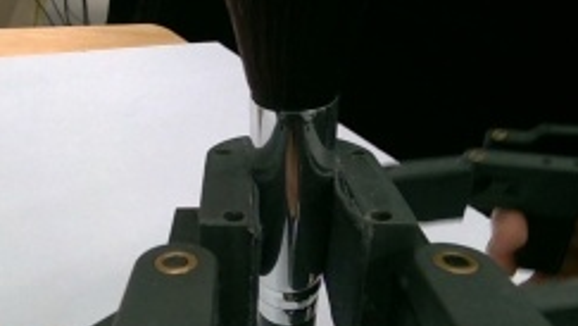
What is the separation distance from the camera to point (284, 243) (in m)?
0.09

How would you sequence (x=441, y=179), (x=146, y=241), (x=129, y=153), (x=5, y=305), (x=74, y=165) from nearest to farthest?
(x=441, y=179), (x=5, y=305), (x=146, y=241), (x=74, y=165), (x=129, y=153)

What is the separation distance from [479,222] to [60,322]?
0.38 m

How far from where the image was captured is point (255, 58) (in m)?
0.08

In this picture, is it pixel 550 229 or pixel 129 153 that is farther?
pixel 129 153

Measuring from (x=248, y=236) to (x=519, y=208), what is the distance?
0.15 metres

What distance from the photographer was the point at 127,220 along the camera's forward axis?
1.048 ft

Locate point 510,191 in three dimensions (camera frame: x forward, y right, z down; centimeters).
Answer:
(19.9, 8.0, 1.0)

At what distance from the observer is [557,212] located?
7.87 inches

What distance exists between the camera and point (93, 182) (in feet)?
1.10

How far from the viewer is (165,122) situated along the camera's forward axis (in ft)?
1.44

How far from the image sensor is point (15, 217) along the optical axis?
28.4 centimetres

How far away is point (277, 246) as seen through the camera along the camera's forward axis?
0.09m

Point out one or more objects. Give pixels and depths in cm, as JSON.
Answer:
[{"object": "black makeup brush", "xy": [300, 10], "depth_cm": 7.2}]

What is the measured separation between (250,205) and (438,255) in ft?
0.09

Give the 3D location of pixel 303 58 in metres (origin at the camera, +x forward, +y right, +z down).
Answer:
(0.077, 0.002, -0.015)

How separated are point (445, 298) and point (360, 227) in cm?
1.8

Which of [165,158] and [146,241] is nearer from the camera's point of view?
[146,241]
